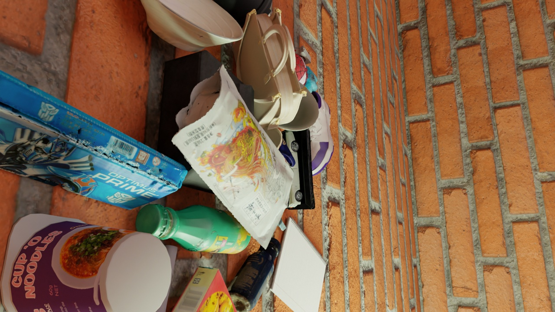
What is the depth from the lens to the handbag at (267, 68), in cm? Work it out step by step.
Edges: (252, 9), (284, 124)
Physical span parallel to the image plane ≈ 21.1 cm
Apparent span = √((284 - 252)² + (124 - 9)²) = 119 px
Focal length ≈ 400 px
Distance = focal length × physical span / apparent span = 400 × 21.1 / 119 = 70.9 cm
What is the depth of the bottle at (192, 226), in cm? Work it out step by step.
Edges: (135, 224), (249, 234)
Physical span parallel to the image plane ≈ 16.9 cm
Apparent span = √((249 - 135)² + (234 - 224)²) = 114 px
Distance = focal length × physical span / apparent span = 400 × 16.9 / 114 = 59.3 cm
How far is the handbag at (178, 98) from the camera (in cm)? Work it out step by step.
Edges: (206, 50), (195, 188)
Physical span parallel to the image plane ≈ 22.6 cm
Apparent span = √((206 - 195)² + (188 - 50)²) = 138 px
Distance = focal length × physical span / apparent span = 400 × 22.6 / 138 = 65.5 cm
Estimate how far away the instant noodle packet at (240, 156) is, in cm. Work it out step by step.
Edges: (190, 94), (282, 216)
Physical span parallel to the image plane ≈ 22.1 cm
Apparent span = √((282 - 190)² + (216 - 94)²) = 153 px
Distance = focal length × physical span / apparent span = 400 × 22.1 / 153 = 57.8 cm
